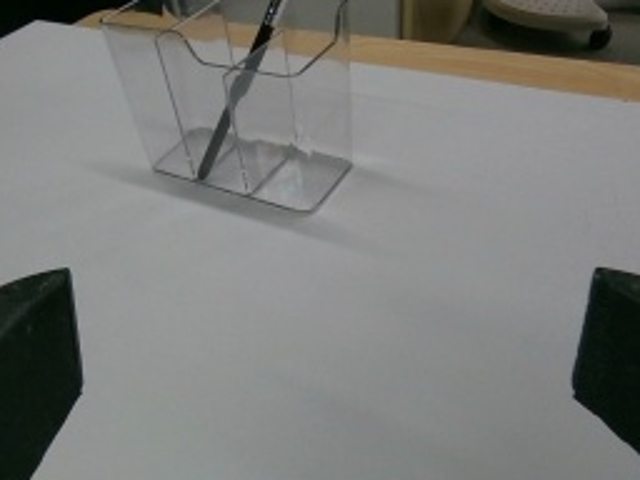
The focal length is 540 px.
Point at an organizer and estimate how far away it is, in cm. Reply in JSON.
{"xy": [178, 36], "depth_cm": 27.3}
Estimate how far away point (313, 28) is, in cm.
29.1
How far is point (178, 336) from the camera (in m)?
0.260
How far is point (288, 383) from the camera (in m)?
0.233
